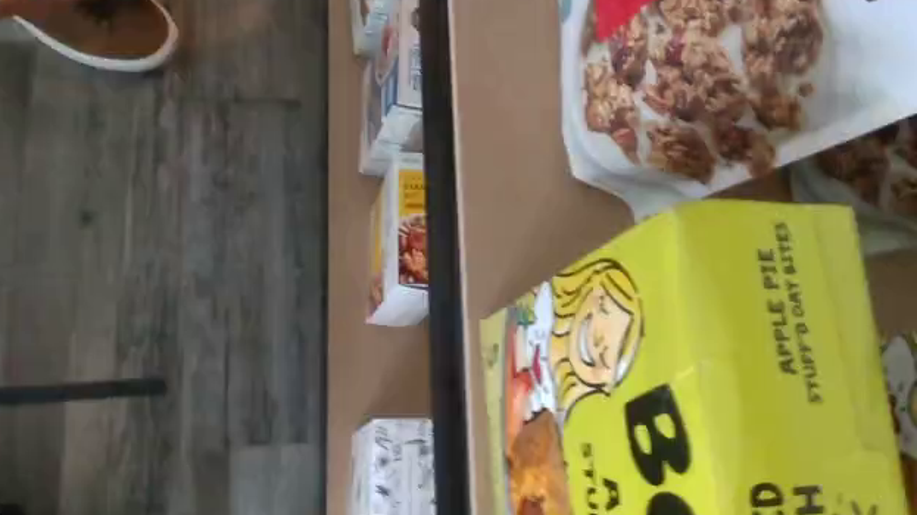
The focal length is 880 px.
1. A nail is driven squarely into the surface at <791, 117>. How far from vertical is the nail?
About 85°.
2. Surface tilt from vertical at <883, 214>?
About 1°.
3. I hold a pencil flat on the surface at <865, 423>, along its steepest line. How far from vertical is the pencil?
About 83°.
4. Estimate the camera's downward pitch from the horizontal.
About 71°.
